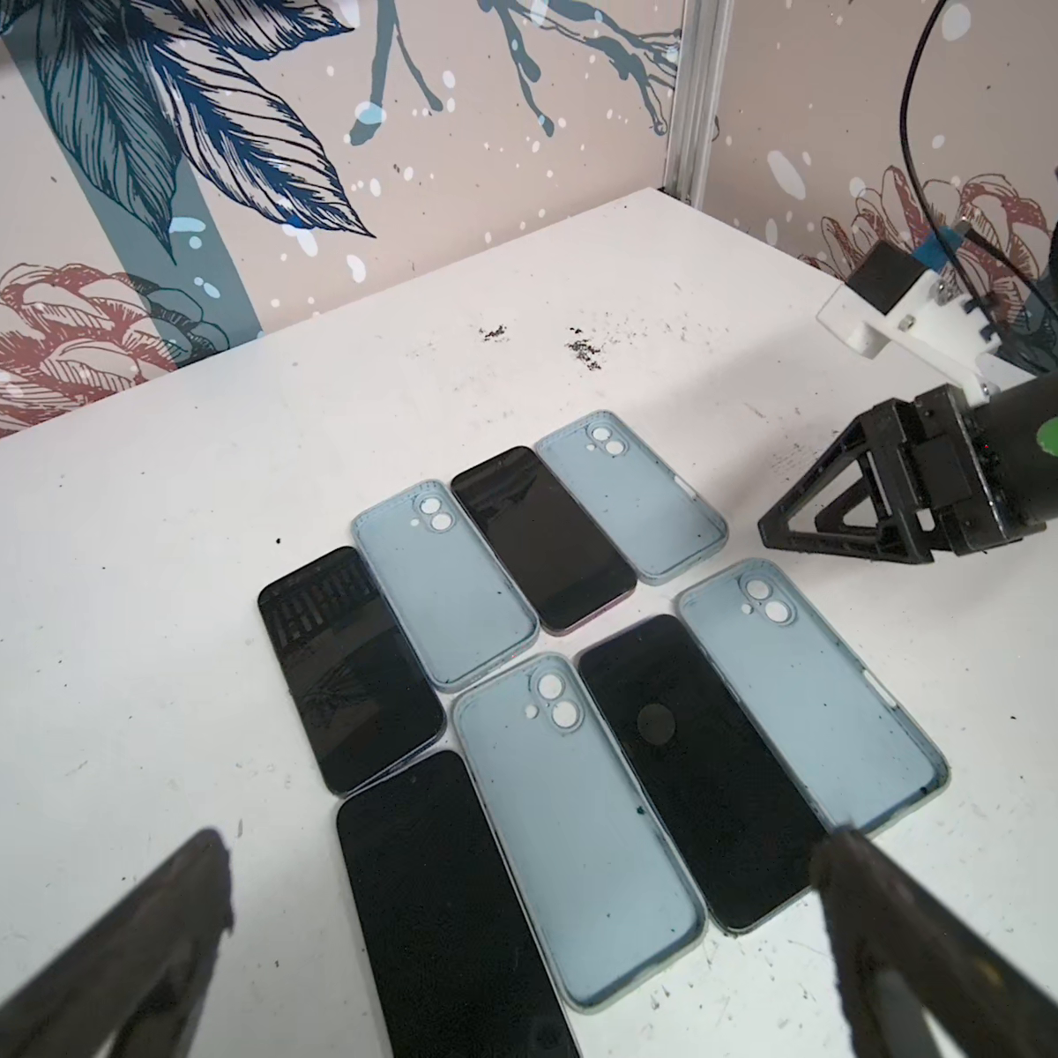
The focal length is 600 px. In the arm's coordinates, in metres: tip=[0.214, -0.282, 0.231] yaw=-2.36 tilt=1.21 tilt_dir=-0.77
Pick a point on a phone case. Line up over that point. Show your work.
Phone case: at (602, 879)
Going straight down, the gripper lands at: (534, 1012)
Error right in the image ≈ 0.034 m
Error up in the image ≈ 0.048 m
Image right, in the arm's axes = (cos(yaw), sin(yaw)) = (cos(-2.36), sin(-2.36)) = (-0.710, -0.704)
Image up, in the arm's axes = (-sin(yaw), cos(yaw)) = (0.704, -0.710)
Move = error right × image right + error up × image up = 0.034 × (-0.710, -0.704) + 0.048 × (0.704, -0.710) = (0.010, -0.058) m
Target = tip + move = (0.214, -0.282) + (0.010, -0.058) = (0.224, -0.340) m
Distance to move = √(0.010² + (-0.058)²) = 0.059 m
Lined up before moving (within 0.02 m)? 0.059 ≥ 0.02, so no
